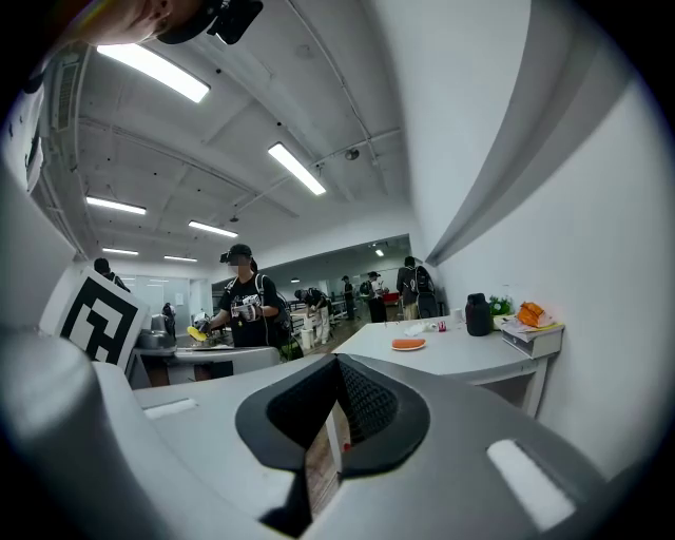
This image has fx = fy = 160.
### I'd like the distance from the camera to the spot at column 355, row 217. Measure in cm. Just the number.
349

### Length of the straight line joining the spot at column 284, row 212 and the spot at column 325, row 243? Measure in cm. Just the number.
138

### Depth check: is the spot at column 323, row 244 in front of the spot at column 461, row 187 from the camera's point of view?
nope

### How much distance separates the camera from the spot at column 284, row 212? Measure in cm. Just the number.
388

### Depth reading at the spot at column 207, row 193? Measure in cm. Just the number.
270

